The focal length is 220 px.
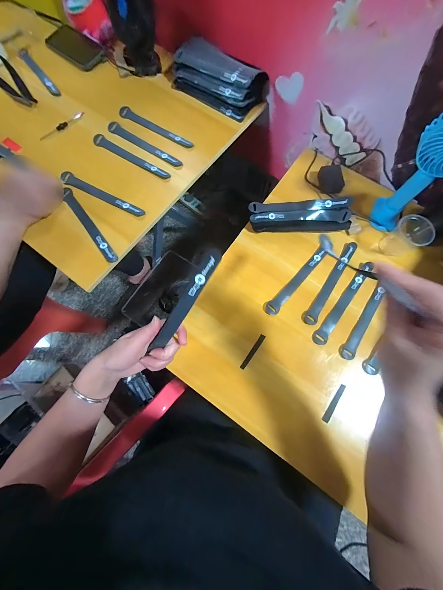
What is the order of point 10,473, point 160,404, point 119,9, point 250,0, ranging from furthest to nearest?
point 119,9, point 250,0, point 160,404, point 10,473

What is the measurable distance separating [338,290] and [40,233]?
611 millimetres

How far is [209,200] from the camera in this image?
1.11 metres

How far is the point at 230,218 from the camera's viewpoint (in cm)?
110.1

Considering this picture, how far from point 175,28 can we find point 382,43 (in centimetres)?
61.5

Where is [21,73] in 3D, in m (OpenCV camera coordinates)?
(-0.568, -0.630, 0.624)

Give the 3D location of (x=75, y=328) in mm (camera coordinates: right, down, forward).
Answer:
(-526, 121, 790)

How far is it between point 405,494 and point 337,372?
0.19 m

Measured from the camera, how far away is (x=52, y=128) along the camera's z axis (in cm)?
53.1

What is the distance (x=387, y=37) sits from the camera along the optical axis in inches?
15.03

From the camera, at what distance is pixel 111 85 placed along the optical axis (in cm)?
58.5

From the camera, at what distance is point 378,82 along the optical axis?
42.8cm

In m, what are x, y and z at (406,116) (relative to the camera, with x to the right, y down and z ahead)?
(0.370, -0.356, 0.439)

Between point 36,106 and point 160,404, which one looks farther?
point 36,106

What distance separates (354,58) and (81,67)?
68.4cm

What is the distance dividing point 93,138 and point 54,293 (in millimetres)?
727

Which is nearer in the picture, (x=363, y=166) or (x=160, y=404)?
(x=160, y=404)

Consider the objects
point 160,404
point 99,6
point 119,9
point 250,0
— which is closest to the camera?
point 160,404

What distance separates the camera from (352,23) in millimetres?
397

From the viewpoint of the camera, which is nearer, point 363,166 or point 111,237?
point 111,237

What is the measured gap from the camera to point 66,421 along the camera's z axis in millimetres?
311

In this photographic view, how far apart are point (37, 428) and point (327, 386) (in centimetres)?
45.8

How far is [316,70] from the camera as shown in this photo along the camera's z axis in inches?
18.63
